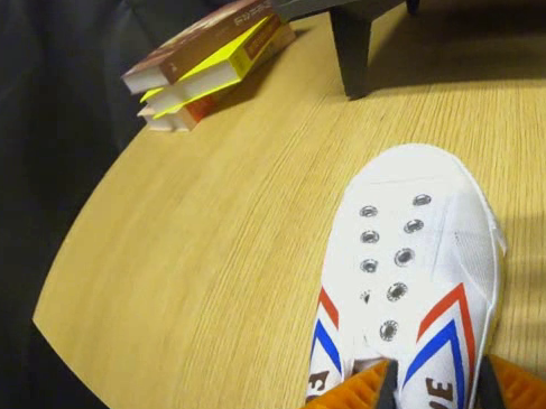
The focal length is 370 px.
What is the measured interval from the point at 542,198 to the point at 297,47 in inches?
16.41

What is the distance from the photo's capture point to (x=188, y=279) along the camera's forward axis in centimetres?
26.9

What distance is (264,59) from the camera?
484 mm

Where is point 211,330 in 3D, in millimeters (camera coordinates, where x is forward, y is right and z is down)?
(228, -47, 89)

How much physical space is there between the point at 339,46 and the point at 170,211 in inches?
8.67

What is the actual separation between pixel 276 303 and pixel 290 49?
1.333 feet

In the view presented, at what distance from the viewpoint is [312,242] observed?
225 mm

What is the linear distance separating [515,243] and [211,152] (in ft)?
1.00

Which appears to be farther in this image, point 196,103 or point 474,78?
point 196,103

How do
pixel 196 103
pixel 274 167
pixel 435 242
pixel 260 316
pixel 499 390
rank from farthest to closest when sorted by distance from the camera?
pixel 196 103 > pixel 274 167 > pixel 260 316 > pixel 435 242 > pixel 499 390

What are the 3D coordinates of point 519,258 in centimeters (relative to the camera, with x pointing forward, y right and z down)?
(14.3, 11.5, 3.0)

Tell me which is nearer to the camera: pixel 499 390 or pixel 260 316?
pixel 499 390

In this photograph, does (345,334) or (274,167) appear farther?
(274,167)

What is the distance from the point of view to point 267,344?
0.645 ft

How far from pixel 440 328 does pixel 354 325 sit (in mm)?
35

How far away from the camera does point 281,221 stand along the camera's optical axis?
0.25 m

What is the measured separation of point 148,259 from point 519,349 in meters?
0.29

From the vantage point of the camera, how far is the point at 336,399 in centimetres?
10.7

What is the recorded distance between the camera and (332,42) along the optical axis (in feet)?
1.41

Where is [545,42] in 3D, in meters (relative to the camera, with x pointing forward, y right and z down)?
(0.229, 0.218, -0.175)

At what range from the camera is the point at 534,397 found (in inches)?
3.05

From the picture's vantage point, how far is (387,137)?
0.25 m

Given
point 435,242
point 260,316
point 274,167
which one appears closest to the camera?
point 435,242
